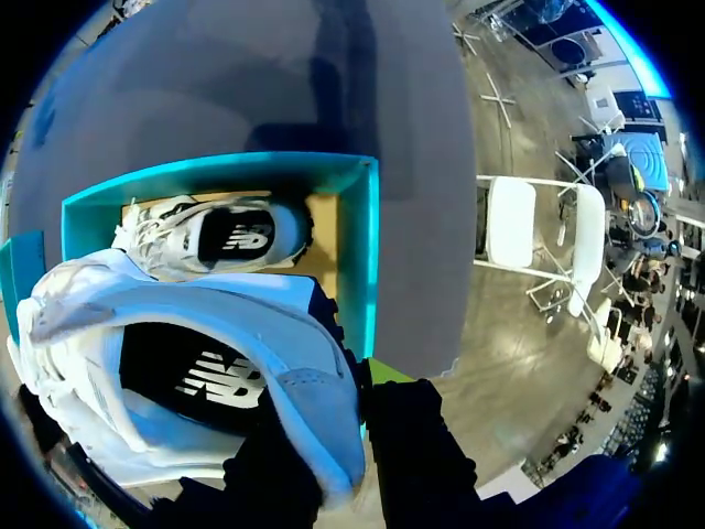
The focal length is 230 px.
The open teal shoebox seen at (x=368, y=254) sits 18.2cm from the camera.
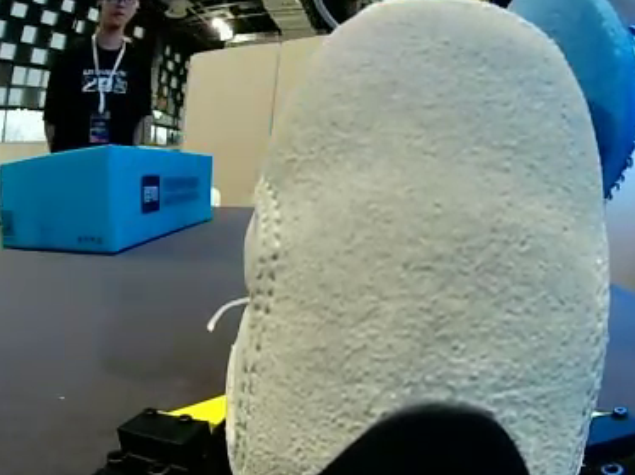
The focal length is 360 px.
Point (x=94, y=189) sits 41.1cm from the camera.
